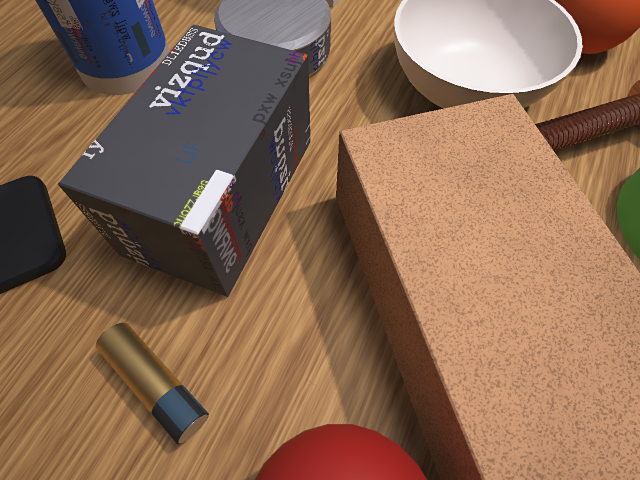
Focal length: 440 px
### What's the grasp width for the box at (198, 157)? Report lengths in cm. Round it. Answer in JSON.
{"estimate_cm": 10}

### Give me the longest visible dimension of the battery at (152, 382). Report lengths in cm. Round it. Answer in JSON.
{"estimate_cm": 7}

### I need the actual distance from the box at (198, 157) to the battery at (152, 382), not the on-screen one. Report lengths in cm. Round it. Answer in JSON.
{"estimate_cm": 11}

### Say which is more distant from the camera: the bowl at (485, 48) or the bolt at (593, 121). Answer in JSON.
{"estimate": "bowl"}

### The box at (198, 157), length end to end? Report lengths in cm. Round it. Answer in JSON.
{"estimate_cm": 14}

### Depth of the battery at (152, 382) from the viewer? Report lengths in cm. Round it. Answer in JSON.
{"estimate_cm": 21}

